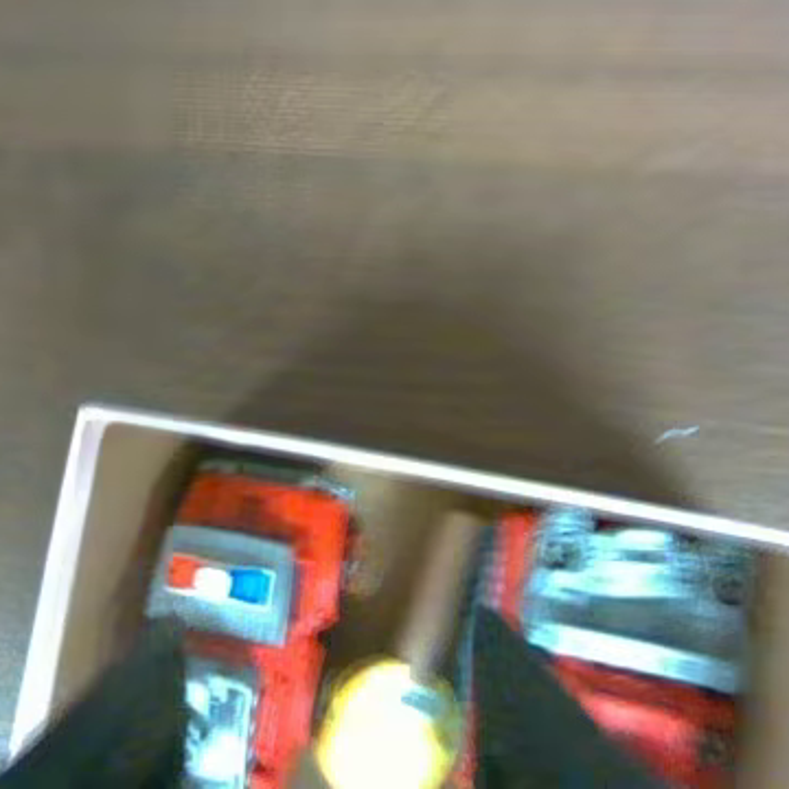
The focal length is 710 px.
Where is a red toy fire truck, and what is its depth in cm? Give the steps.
Pixel: (248, 579)
Edge pixels: (148, 611), (318, 639)
Size in pixels = √((318 - 148)² + (639 - 611)²) = 172 px
Real size ≈ 5.2 cm
Depth = focal length · real size / size in pixels = 710 · 5.2 / 172 = 21.5 cm
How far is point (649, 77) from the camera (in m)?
0.265
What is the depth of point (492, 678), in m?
0.076
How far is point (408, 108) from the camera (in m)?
0.282
